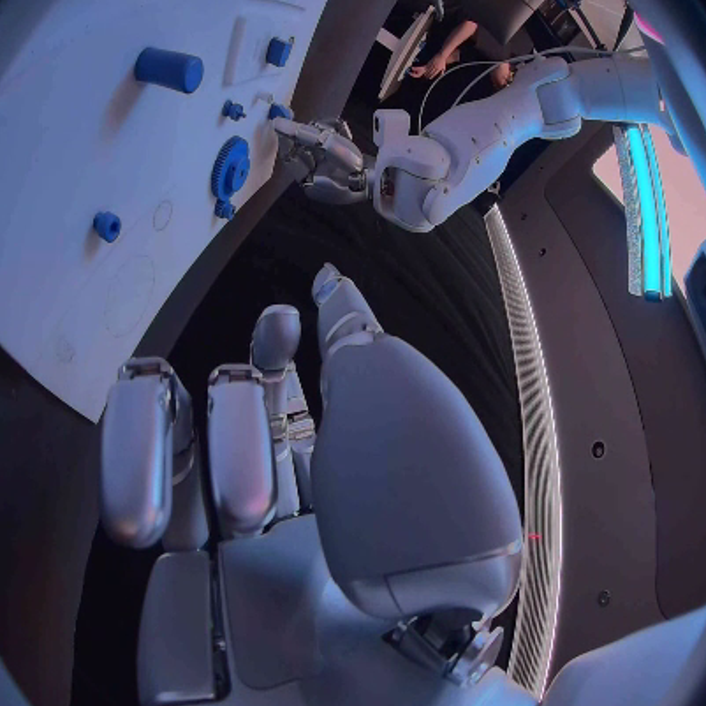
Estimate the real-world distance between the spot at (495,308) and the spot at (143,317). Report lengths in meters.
1.961 m
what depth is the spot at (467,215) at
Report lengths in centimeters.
224.8 cm
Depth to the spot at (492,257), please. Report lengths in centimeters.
214.7 cm
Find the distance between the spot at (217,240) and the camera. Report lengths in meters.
0.286 m
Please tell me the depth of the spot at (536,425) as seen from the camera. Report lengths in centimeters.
117.4 cm
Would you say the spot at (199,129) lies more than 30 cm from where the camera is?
No
